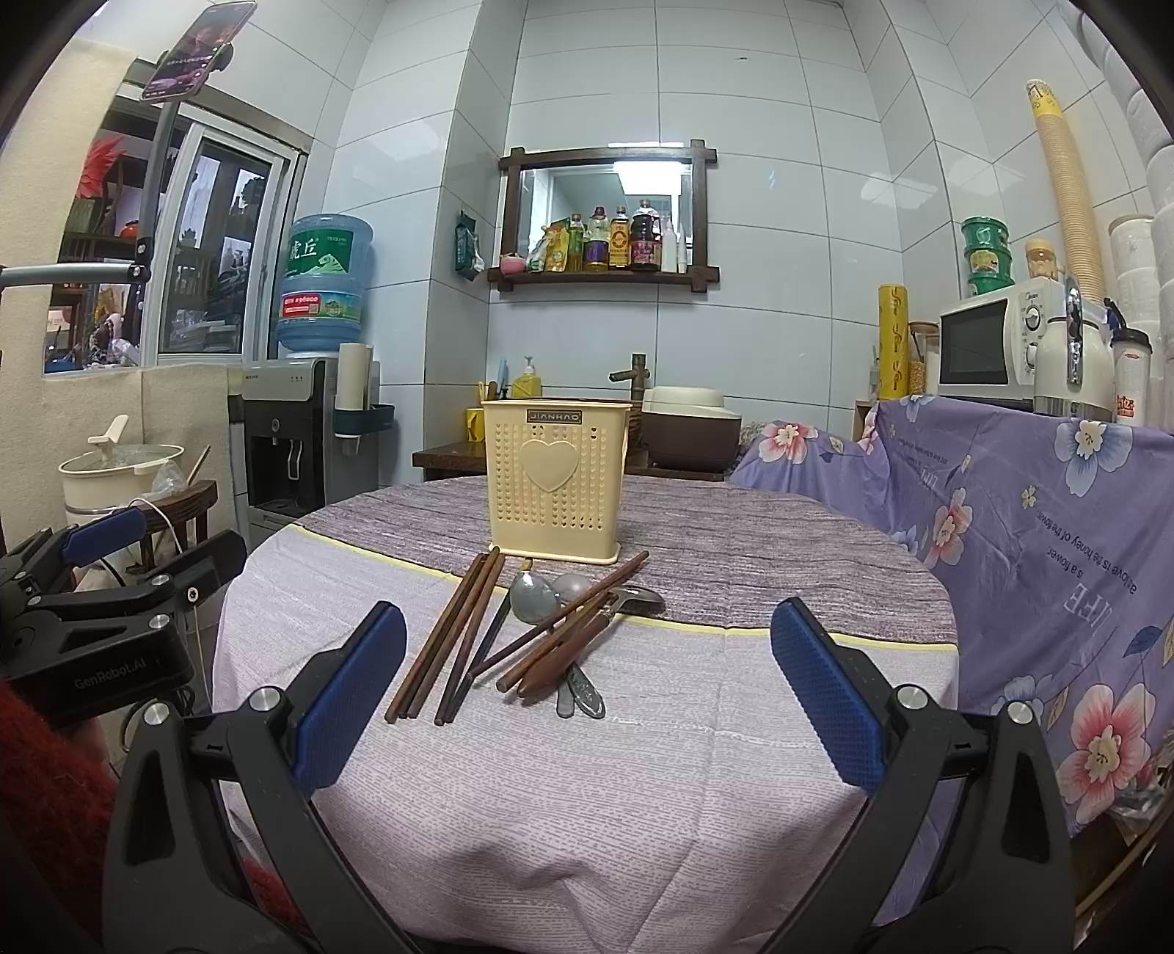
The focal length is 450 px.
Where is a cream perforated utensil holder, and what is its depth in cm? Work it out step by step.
Position in the image: (555, 483)
Opposite edges: (487, 478), (621, 484)
Size in the image = sqrt((621 - 487)^2 + (484 - 478)^2) = 134 px
Physical size ≈ 13.2 cm
Distance = focal length * physical size / size in the image = 450 * 13.2 / 134 = 44.3 cm
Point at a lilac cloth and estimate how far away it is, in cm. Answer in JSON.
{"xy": [587, 792], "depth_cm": 15.9}
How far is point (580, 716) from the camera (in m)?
0.214
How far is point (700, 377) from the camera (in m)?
1.407
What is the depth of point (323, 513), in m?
0.541
